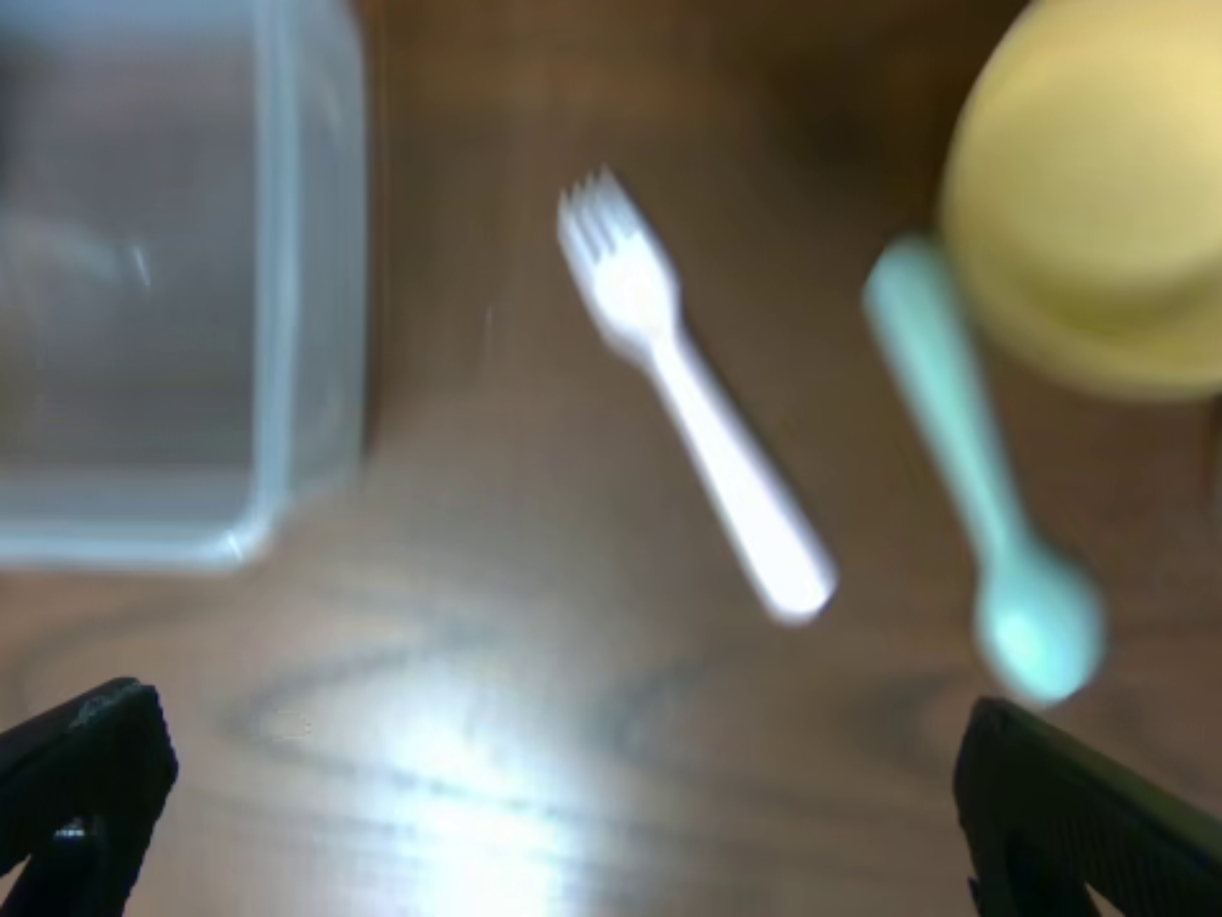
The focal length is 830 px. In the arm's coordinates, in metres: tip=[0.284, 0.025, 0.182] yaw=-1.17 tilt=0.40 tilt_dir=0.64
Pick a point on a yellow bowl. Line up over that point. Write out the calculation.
Yellow bowl: pixel (1159, 179)
Where the gripper would land: (611, 534)
Offset right in the picture ≈ 0.176 m
Offset up in the picture ≈ 0.118 m
Picture right, in the arm's axes = (cos(yaw), sin(yaw)) = (cos(-1.17), sin(-1.17)) = (0.390, -0.921)
Picture up, in the arm's axes = (-sin(yaw), cos(yaw)) = (0.921, 0.390)
Move = offset right × picture right + offset up × picture up = 0.176 × (0.390, -0.921) + 0.118 × (0.921, 0.390) = (0.177, -0.116) m
New position = tip + move = (0.284, 0.025) + (0.177, -0.116) = (0.461, -0.091) m
Length of the move = √(0.177² + (-0.116)²) = 0.212 m
Lined up before moving (within 0.02 m)? 0.212 ≥ 0.02, so no
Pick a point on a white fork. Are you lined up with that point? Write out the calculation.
White fork: pixel (622, 268)
Where the gripper would land: (611, 534)
Offset right in the picture ≈ 0.004 m
Offset up in the picture ≈ 0.092 m
Picture right, in the arm's axes = (cos(yaw), sin(yaw)) = (cos(-1.17), sin(-1.17)) = (0.390, -0.921)
Picture up, in the arm's axes = (-sin(yaw), cos(yaw)) = (0.921, 0.390)
Move = offset right × picture right + offset up × picture up = 0.004 × (0.390, -0.921) + 0.092 × (0.921, 0.390) = (0.086, 0.032) m
New position = tip + move = (0.284, 0.025) + (0.086, 0.032) = (0.370, 0.057) m
Length of the move = √(0.086² + 0.032²) = 0.092 m
Lined up (within 0.02 m)? 0.092 ≥ 0.02, so no
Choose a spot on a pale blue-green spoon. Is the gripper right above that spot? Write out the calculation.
Pale blue-green spoon: pixel (1042, 632)
Where the gripper would land: (611, 534)
Offset right in the picture ≈ 0.142 m
Offset up in the picture ≈ -0.030 m
Picture right, in the arm's axes = (cos(yaw), sin(yaw)) = (cos(-1.17), sin(-1.17)) = (0.390, -0.921)
Picture up, in the arm's axes = (-sin(yaw), cos(yaw)) = (0.921, 0.390)
Move = offset right × picture right + offset up × picture up = 0.142 × (0.390, -0.921) + (-0.030) × (0.921, 0.390) = (0.028, -0.142) m
New position = tip + move = (0.284, 0.025) + (0.028, -0.142) = (0.312, -0.117) m
Length of the move = √(0.028² + (-0.142)²) = 0.145 m
Lined up (within 0.02 m)? 0.145 ≥ 0.02, so no
